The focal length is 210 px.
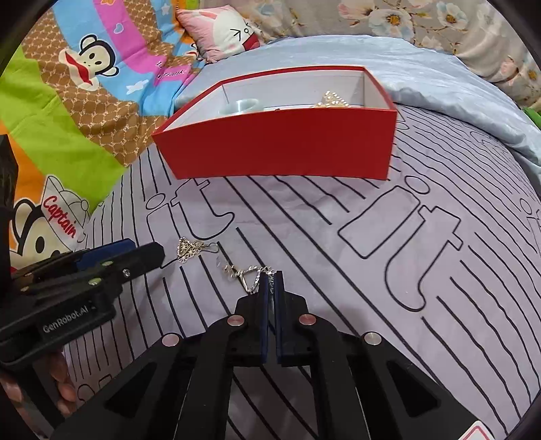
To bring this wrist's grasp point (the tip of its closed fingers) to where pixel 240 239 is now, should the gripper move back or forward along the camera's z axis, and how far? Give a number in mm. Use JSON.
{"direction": "forward", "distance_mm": 29}

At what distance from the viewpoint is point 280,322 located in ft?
0.260

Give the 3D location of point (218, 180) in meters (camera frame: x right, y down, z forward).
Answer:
(-0.055, -0.049, 0.207)

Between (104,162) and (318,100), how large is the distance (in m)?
0.408

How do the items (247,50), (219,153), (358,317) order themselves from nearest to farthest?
1. (358,317)
2. (219,153)
3. (247,50)

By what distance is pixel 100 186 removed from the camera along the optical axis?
282 mm

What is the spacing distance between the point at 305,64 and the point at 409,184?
0.372 metres

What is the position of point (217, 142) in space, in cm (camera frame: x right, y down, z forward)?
(-4.8, -7.6, 17.1)

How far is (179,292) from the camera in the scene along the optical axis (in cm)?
14.2

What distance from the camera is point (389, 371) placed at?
5.1 cm

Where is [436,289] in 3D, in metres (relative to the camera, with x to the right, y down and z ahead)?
(0.108, 0.040, 0.102)

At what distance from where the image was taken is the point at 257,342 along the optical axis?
0.229 feet

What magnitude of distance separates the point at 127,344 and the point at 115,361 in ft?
0.080

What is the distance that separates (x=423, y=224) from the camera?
130 mm

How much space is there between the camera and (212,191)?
0.198m

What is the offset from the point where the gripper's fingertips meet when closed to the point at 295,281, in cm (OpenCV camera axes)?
(1.4, -0.3, 0.2)

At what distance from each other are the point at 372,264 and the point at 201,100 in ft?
0.943

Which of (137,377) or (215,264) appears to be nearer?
(137,377)

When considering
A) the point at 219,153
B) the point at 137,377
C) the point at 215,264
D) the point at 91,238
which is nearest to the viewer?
the point at 137,377

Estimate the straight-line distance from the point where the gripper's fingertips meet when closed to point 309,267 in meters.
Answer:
0.026

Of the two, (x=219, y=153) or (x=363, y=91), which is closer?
(x=219, y=153)

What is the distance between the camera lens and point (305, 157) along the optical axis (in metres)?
0.165

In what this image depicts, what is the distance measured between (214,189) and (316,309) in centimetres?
14.6

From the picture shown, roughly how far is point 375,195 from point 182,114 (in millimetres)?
234

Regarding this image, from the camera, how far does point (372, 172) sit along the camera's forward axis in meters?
0.159

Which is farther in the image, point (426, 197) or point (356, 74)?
point (356, 74)

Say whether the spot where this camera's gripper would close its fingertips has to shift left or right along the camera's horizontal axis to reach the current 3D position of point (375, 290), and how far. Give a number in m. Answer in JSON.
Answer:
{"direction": "right", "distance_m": 0.063}
